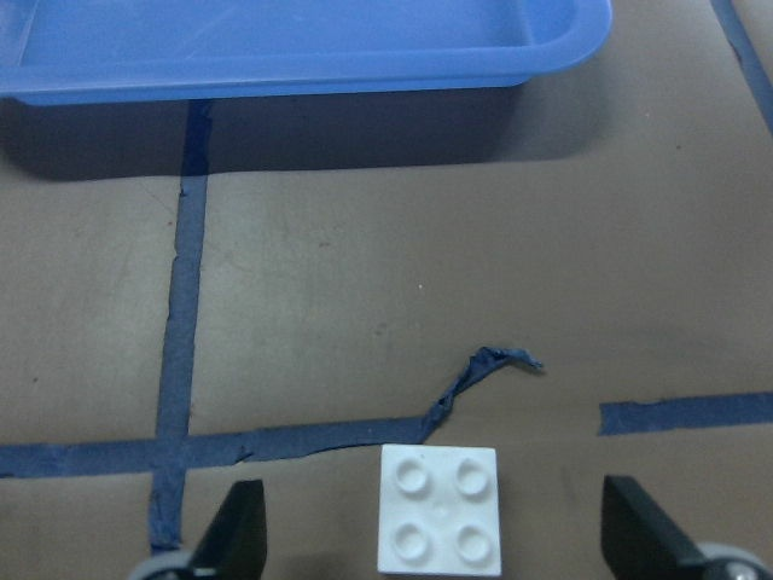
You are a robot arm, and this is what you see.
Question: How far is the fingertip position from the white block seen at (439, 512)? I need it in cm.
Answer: 0.9

